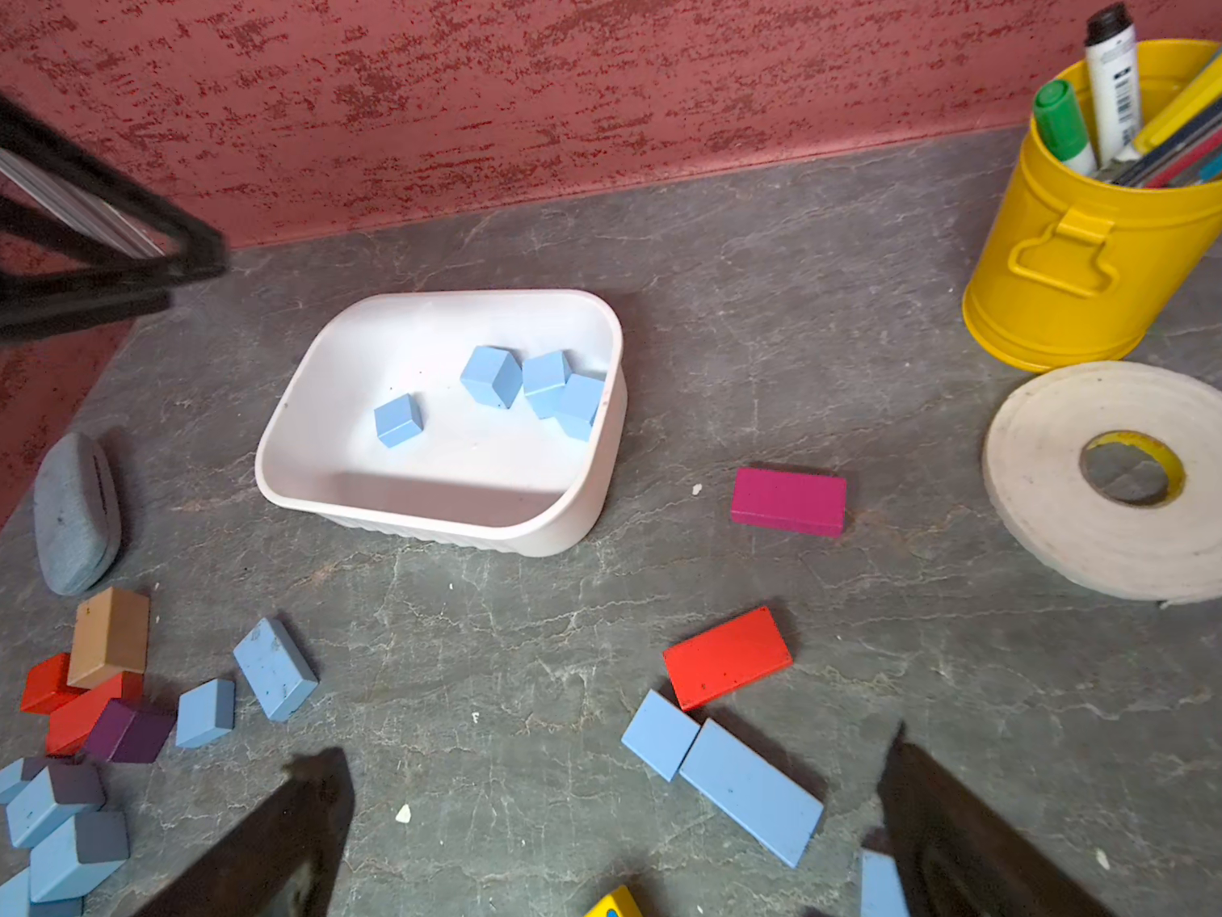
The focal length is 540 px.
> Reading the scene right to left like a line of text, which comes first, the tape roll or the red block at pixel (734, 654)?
The tape roll
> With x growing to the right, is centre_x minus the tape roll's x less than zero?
Yes
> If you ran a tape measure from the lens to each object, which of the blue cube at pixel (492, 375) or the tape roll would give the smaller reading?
The tape roll
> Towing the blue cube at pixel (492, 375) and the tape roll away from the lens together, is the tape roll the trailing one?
Yes
